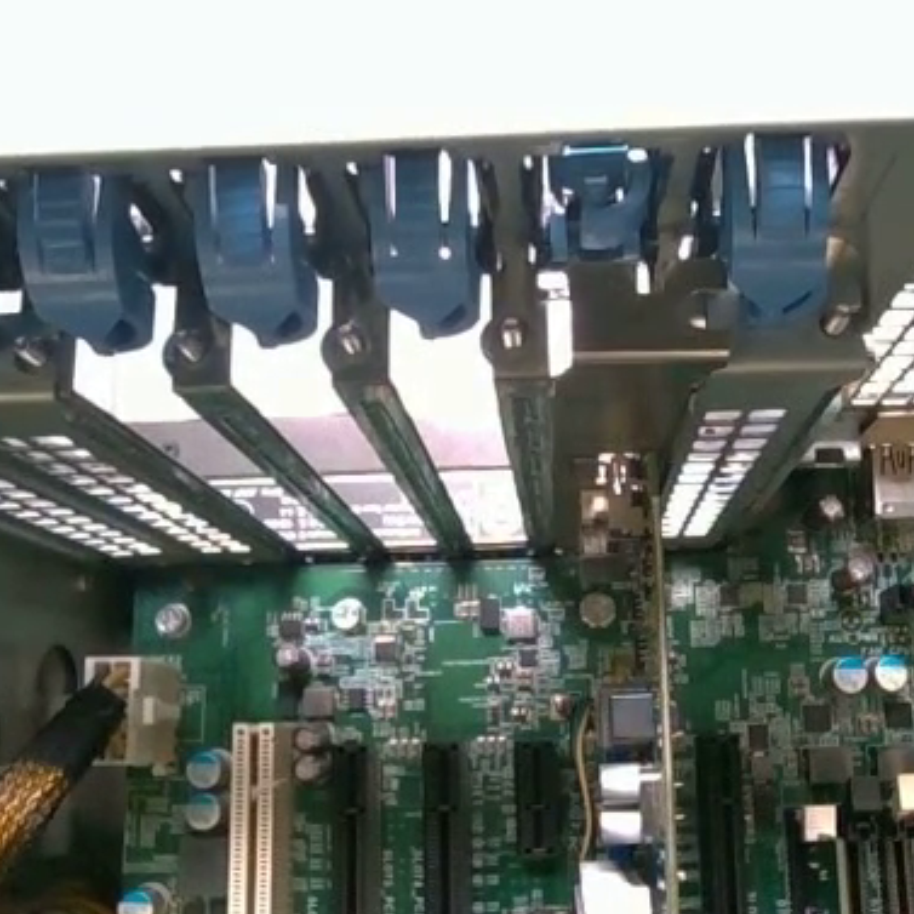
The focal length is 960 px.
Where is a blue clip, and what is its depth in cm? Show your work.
Location: (78, 243)
Edge pixels: (22, 273), (143, 249)
Apparent span = sqrt((143 - 22)^2 + (273 - 249)^2) = 123 px
Real span ≈ 1.4 cm
Distance from the camera = focal length * real span / apparent span = 960 * 1.4 / 123 = 10.9 cm
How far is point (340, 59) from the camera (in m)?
0.081
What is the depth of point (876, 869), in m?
0.209
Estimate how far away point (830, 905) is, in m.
0.209
